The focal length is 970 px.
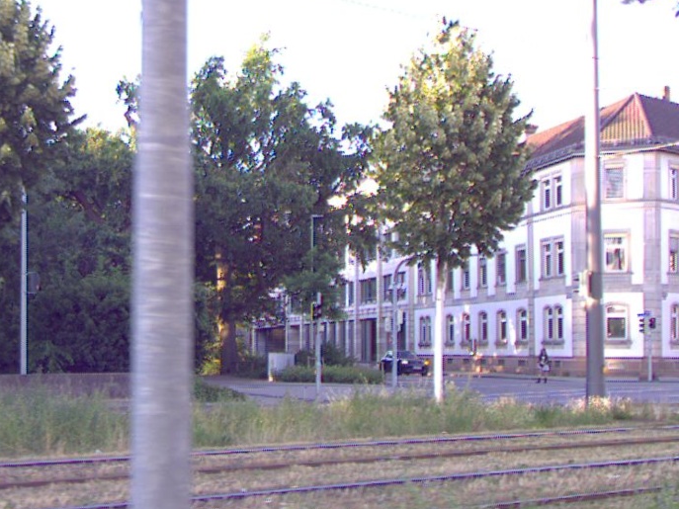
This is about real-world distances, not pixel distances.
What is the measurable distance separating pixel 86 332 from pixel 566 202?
37.5 meters

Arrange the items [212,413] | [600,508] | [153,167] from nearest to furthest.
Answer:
[153,167]
[600,508]
[212,413]

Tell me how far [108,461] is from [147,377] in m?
7.78

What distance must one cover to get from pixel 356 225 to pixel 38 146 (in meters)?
48.2

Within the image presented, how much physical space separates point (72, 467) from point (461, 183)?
12.2m

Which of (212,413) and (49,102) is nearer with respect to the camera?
(49,102)

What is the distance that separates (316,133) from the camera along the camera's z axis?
5433 centimetres

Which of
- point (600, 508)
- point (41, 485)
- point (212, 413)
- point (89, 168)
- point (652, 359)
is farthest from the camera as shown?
point (652, 359)

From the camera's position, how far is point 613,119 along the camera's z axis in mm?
61199

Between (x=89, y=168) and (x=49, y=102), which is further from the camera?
(x=89, y=168)

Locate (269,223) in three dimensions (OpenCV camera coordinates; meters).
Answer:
(-3.88, -1.61, 53.76)

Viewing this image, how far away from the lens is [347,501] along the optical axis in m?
7.83

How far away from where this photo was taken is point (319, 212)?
2488 inches

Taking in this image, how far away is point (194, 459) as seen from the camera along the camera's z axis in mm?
10610

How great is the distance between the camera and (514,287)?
65105 millimetres

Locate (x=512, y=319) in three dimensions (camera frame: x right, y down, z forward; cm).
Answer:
(1054, 409, 6553)

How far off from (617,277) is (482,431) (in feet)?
148

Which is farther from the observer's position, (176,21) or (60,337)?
(60,337)

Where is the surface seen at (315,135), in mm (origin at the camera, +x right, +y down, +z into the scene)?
(-1477, -6159, 54584)

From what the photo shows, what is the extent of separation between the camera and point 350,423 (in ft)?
49.6

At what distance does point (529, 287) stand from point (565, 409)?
148ft

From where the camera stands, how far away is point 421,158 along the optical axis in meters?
20.1

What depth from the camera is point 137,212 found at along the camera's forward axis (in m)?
2.62
